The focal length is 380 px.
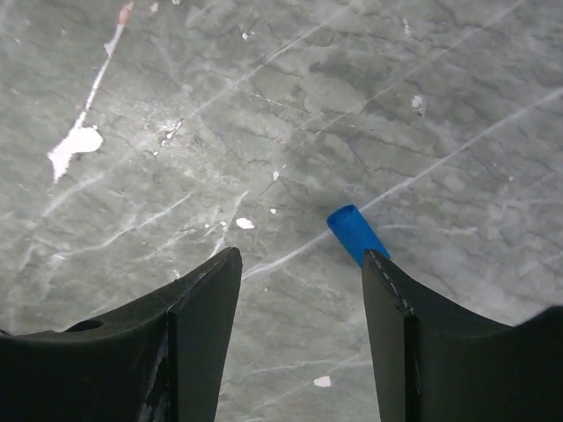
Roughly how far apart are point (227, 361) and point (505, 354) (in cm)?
19.7

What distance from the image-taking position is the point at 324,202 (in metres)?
0.176

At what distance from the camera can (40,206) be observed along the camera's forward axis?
192 mm

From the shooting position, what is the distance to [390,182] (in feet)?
0.554

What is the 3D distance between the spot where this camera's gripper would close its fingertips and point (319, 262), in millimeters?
41

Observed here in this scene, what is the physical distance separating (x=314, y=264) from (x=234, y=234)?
0.042 m

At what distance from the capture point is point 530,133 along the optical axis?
15.4 centimetres

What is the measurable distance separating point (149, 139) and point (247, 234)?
0.201 feet

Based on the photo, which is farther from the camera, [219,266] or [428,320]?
[219,266]

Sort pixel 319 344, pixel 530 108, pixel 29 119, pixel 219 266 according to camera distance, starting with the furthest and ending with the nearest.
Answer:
pixel 319 344
pixel 29 119
pixel 530 108
pixel 219 266

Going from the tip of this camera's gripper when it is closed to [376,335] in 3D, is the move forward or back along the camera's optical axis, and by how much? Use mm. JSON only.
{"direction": "back", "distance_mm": 41}

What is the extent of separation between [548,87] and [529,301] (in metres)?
0.107

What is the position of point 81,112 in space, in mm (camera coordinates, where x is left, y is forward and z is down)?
(86, 172, -43)

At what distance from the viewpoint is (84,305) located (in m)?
0.213

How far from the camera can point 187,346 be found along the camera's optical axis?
0.091 metres

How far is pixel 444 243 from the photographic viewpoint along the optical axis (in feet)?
0.581

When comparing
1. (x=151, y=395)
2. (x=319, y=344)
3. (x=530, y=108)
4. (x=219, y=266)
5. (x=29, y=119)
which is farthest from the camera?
(x=319, y=344)

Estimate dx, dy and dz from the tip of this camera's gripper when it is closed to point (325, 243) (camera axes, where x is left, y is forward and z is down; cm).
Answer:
(-1.4, 3.5, -0.2)

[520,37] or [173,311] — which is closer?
[173,311]

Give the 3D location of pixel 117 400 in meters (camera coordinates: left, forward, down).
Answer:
(0.026, 0.063, 0.030)

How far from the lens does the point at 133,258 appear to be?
19.8 centimetres

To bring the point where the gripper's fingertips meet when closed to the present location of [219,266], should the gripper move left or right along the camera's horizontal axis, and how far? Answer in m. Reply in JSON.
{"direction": "left", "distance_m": 0.027}

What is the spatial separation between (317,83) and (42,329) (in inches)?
7.83

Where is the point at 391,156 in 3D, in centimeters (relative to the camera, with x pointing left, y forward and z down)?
(-4.8, 16.4, -2.4)

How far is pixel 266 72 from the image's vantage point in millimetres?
157

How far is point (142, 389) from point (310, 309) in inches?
5.45

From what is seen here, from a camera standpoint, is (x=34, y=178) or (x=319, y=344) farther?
(x=319, y=344)
